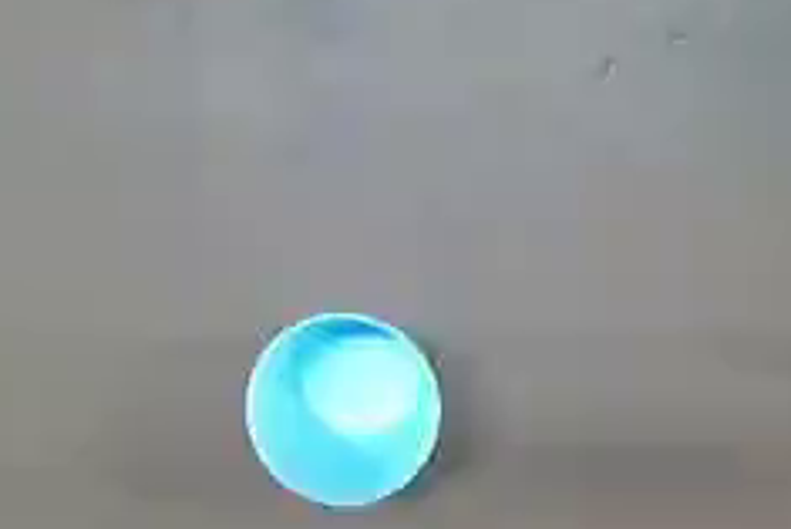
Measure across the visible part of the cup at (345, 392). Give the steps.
Real span ≈ 8.3 cm
Opposite edges: (345, 315), (345, 507)
Apparent span = 507 - 315 = 192 px
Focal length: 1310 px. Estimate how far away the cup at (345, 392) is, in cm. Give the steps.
Depth = focal length × real span / apparent span = 1310 × 8.3 / 192 = 56.6 cm
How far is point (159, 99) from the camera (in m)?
0.578
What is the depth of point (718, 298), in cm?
58.2
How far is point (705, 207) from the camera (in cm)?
57.6
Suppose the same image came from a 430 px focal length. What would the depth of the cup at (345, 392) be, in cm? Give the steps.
Depth = focal length × real span / apparent span = 430 × 8.3 / 192 = 18.6 cm
